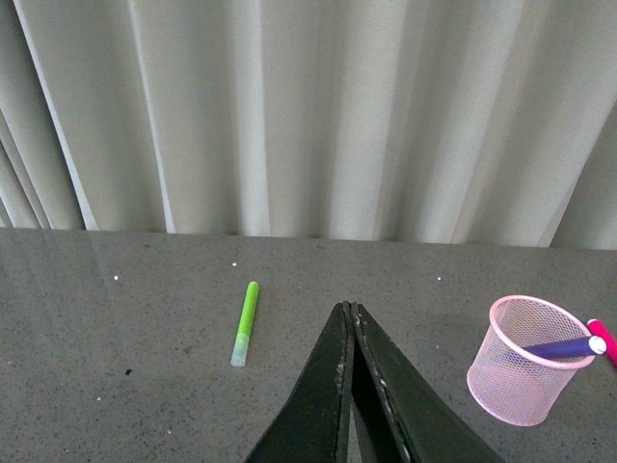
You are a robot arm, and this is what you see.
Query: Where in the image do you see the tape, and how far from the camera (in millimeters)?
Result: This photo doesn't show any tape.
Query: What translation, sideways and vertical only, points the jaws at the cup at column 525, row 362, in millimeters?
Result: 178 mm to the right, 187 mm down
